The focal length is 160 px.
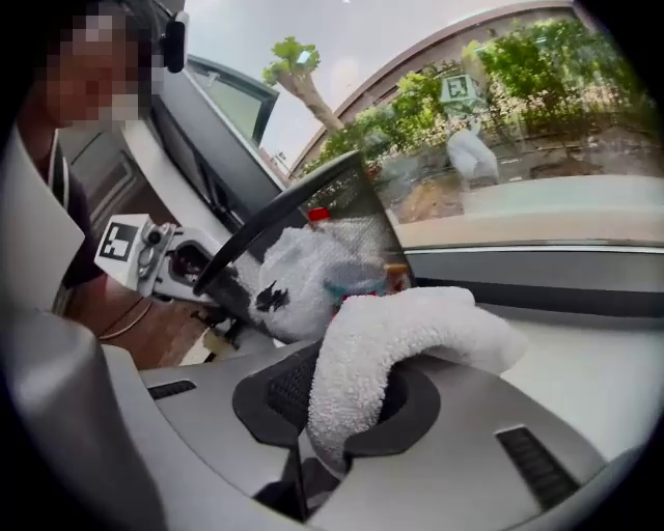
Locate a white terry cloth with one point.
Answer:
[394,331]

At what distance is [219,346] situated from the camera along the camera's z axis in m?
1.570
